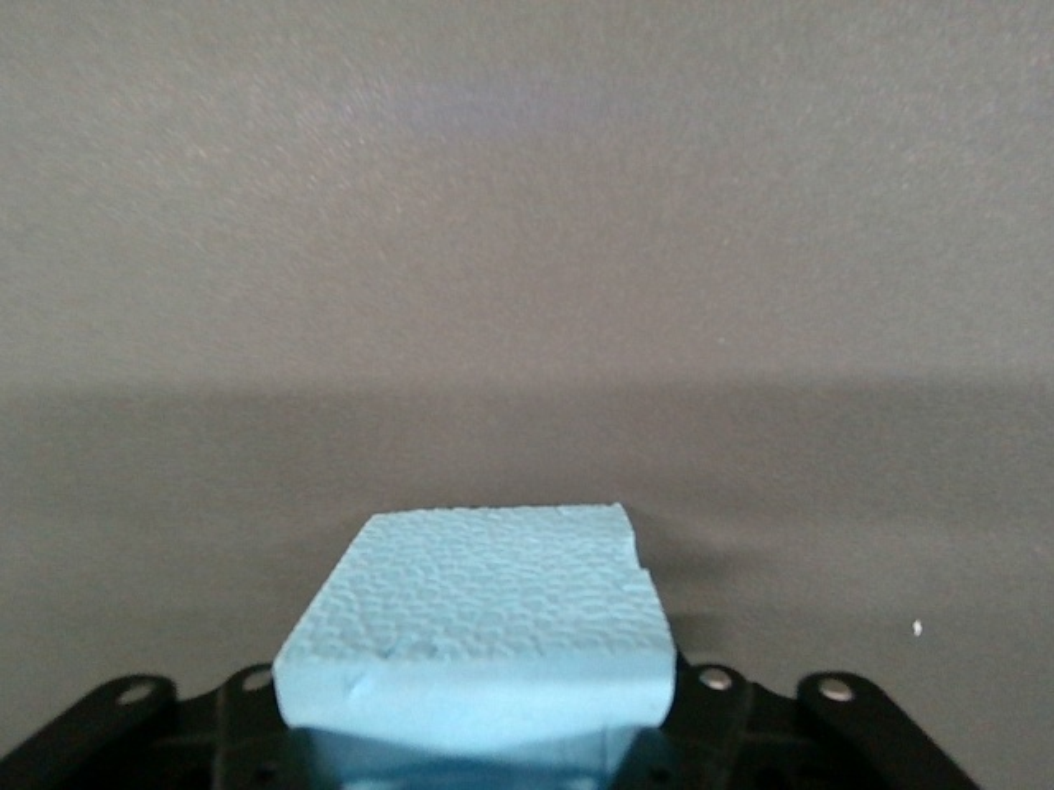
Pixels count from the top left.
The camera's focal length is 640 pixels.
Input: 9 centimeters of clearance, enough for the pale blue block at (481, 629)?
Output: yes
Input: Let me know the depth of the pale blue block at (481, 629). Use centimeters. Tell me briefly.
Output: Its depth is about 10.1 centimeters.
